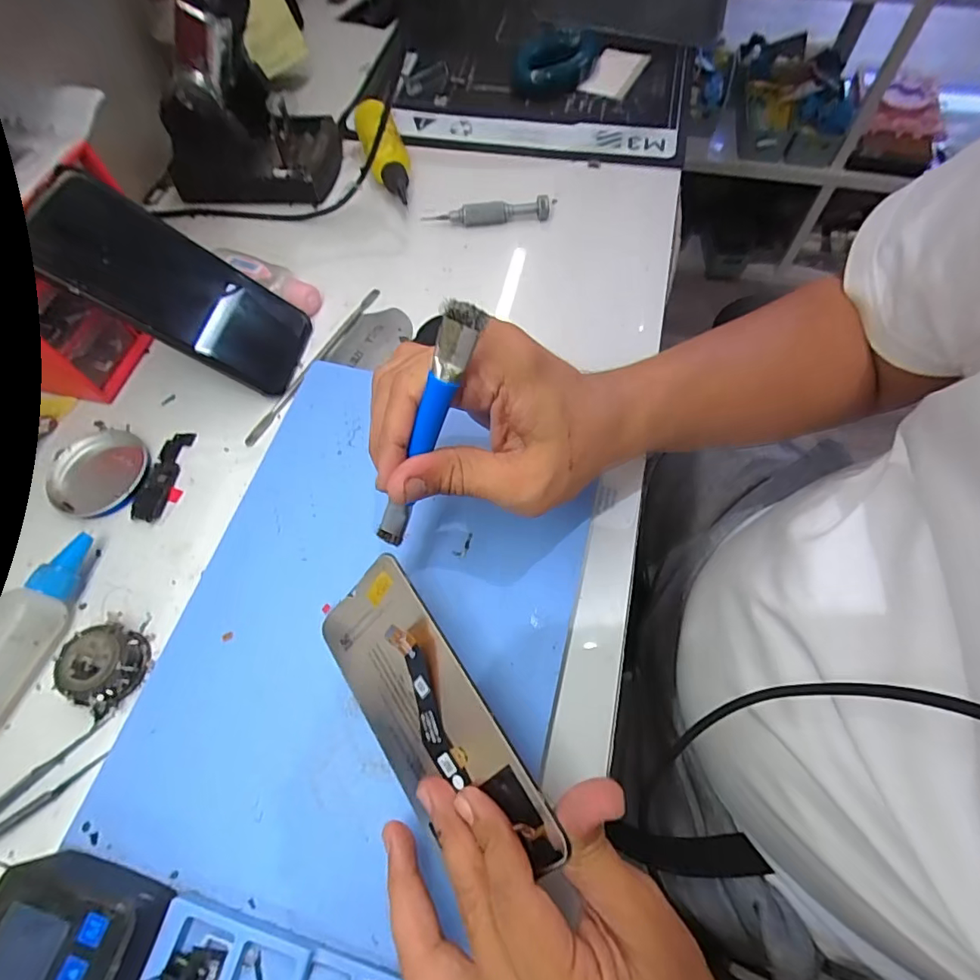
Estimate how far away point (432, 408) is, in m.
0.232
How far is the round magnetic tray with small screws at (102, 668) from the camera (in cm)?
29.3
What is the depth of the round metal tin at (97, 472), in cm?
36.2
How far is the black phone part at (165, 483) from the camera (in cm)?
36.0
